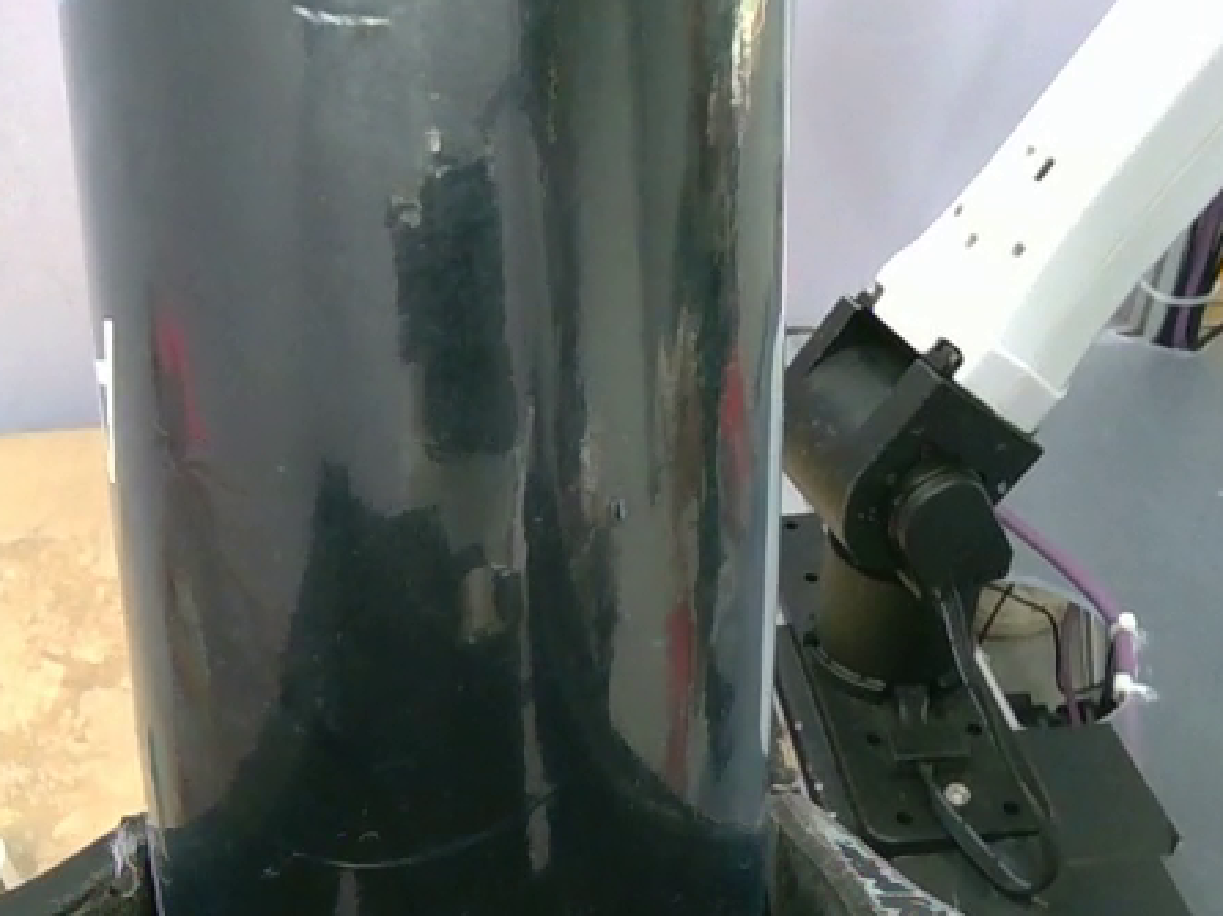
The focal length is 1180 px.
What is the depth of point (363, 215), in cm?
8.5
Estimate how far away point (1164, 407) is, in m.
0.645
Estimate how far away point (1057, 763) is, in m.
0.449
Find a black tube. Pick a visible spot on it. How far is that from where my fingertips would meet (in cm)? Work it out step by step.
Where the fingertips would meet: at (501, 825), depth ≈ 14.8 cm
Black tube: at (429, 154), depth ≈ 8.4 cm
Ahead = object depth - fingertip depth = 8.4 - 14.8 = -6.4 cm
Right of the fingertips ≈ -0.2 cm
Down from the fingertips ≈ -5.8 cm
Straight-line distance = √(ahead² + right² + down²) = √((-6.4)² + (-0.2)² + (-5.8)²) = 8.6 cm
